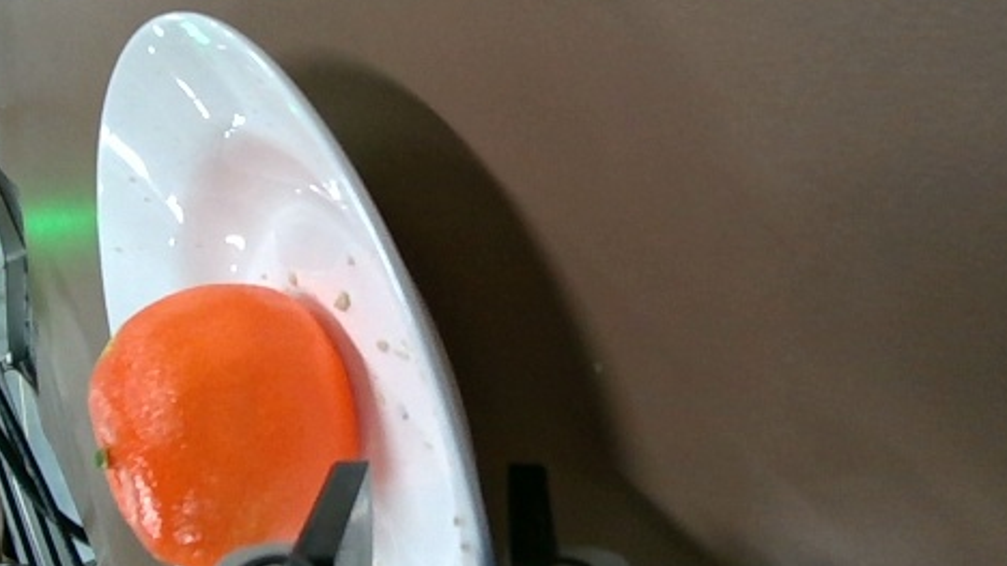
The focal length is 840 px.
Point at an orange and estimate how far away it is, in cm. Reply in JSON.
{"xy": [220, 414], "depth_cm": 19.3}
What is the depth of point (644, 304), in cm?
14.0
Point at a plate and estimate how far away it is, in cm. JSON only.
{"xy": [233, 188], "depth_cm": 23.2}
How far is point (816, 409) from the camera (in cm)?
11.9
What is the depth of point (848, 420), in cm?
11.5
